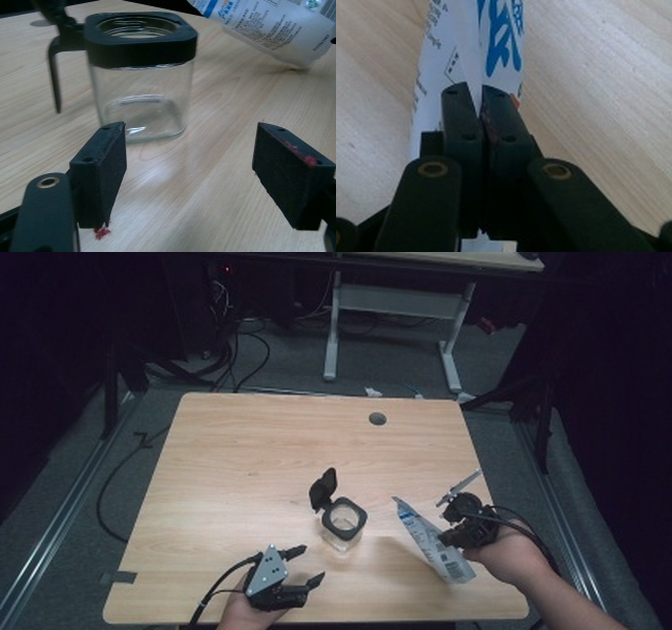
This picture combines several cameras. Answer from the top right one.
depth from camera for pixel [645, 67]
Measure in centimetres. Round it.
Estimated at 22 centimetres.

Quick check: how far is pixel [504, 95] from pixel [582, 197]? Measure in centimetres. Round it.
My estimate is 5 centimetres.

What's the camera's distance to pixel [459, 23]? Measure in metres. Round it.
0.09 metres or so.

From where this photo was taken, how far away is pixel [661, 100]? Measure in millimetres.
That's 226 millimetres.

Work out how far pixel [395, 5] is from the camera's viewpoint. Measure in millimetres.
192 millimetres or so.

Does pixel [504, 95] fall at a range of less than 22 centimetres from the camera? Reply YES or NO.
YES

